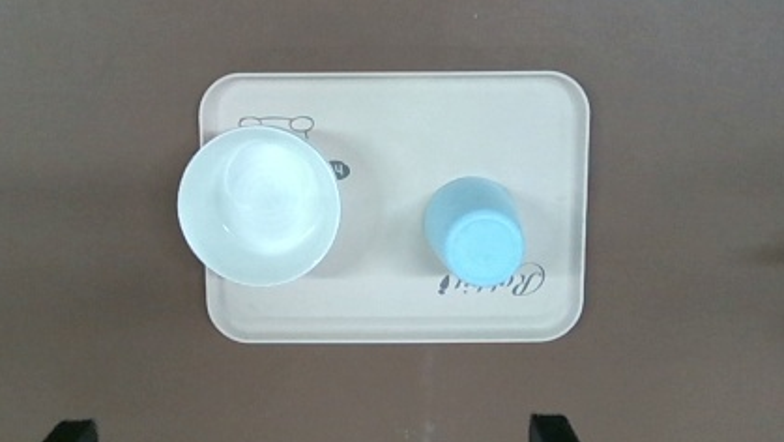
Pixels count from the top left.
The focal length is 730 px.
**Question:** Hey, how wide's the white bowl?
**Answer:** 11.9 cm

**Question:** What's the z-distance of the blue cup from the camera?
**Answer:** 50.0 cm

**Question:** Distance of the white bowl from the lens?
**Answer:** 57.2 cm

